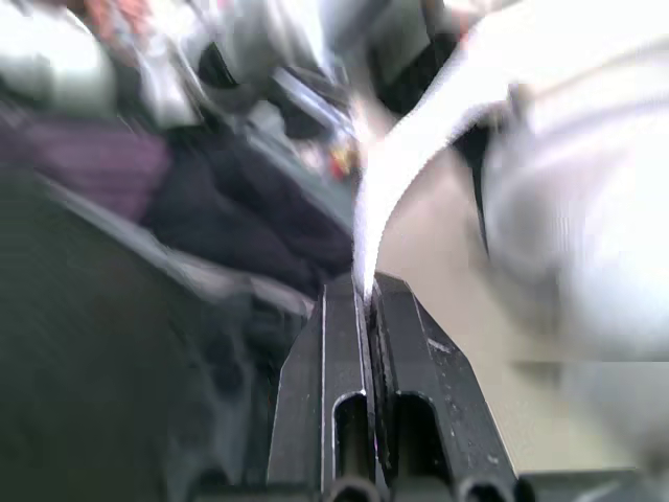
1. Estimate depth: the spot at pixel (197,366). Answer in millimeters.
I'd say 252 millimeters.
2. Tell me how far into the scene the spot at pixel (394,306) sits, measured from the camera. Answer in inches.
The depth is 3.0 inches.
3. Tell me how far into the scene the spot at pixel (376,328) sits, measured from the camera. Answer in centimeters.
About 7.5 centimeters from the camera.
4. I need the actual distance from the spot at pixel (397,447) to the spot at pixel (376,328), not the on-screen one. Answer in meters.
0.021 meters or so.
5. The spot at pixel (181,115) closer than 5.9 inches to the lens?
no
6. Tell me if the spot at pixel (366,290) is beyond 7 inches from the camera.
no
